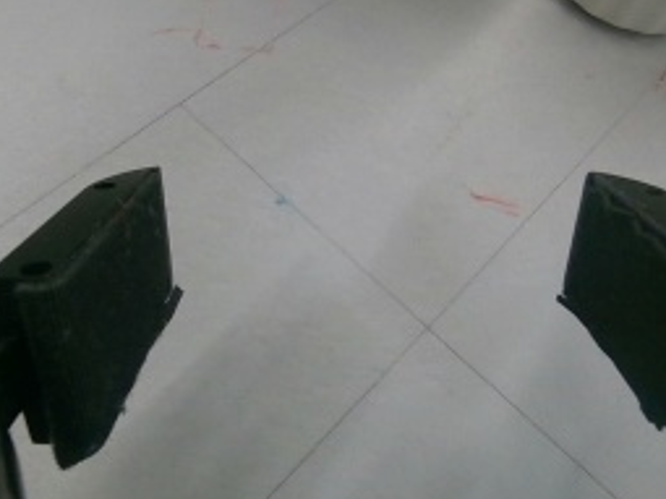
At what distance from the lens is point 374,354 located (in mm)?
131

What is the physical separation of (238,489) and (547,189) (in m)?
0.111

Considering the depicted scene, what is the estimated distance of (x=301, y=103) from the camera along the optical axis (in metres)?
0.163

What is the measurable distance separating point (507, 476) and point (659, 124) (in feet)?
0.379

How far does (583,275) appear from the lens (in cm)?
9.8

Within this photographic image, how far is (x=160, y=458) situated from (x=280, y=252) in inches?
2.14

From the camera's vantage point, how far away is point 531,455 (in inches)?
4.86

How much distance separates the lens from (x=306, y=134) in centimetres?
15.8

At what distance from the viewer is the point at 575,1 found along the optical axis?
0.181 metres

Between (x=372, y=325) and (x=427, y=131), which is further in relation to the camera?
(x=427, y=131)

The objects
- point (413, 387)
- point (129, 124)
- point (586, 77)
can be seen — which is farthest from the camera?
point (586, 77)

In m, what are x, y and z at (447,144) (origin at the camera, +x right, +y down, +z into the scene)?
(0.033, -0.030, 0.161)

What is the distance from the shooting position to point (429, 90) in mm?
169

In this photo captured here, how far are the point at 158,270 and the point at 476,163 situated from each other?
0.316 feet

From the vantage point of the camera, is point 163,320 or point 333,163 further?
point 333,163

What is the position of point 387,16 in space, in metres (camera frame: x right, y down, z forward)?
(0.017, -0.074, 0.181)

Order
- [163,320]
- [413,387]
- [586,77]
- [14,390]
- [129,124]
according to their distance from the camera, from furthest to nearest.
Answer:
1. [586,77]
2. [129,124]
3. [413,387]
4. [163,320]
5. [14,390]

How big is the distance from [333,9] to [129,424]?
0.136 m

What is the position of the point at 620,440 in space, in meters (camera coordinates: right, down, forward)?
(0.065, 0.043, 0.127)

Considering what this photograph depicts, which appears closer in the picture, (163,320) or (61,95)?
(163,320)

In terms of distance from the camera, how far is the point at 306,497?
0.116 metres

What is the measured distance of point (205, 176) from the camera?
14.9 cm

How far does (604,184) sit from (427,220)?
6.0 centimetres
